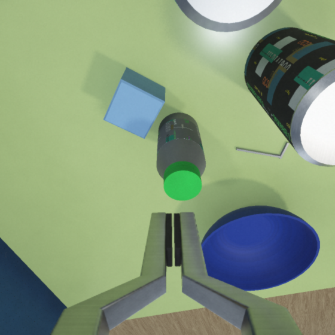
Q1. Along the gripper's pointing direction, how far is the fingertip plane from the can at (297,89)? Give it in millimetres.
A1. ~80 mm

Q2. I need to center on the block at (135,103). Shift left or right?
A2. left

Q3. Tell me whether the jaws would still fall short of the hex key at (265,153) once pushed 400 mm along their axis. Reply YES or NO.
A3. NO

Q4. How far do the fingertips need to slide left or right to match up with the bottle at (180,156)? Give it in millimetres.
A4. 8 mm to the right

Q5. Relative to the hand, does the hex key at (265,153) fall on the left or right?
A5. right

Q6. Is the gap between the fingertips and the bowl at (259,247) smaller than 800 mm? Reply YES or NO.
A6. YES

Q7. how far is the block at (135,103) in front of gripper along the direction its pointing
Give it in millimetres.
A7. ~147 mm

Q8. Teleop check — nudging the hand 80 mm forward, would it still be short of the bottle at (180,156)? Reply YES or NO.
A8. YES

